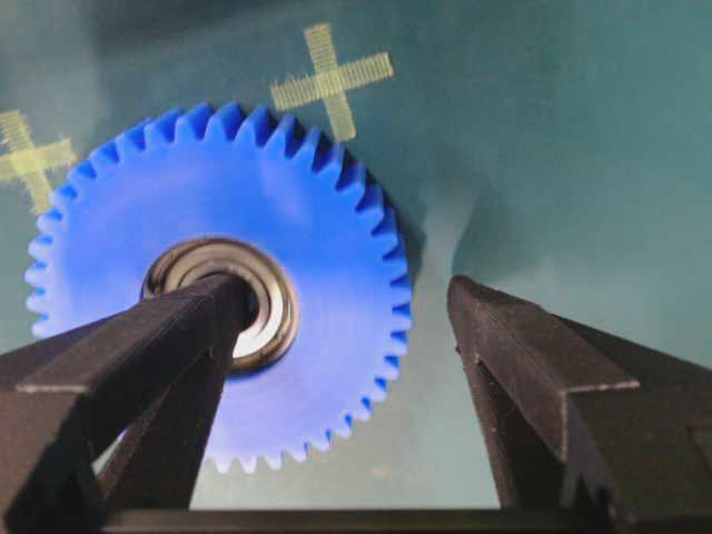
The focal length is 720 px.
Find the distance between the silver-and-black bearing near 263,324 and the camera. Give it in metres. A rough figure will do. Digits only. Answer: 0.16
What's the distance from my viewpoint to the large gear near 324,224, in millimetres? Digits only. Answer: 152
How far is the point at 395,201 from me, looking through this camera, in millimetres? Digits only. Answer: 168
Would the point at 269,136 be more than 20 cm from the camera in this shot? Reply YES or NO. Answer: NO.
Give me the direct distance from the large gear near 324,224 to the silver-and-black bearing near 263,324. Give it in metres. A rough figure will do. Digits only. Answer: 0.03
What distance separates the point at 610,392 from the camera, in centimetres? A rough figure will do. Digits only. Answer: 9
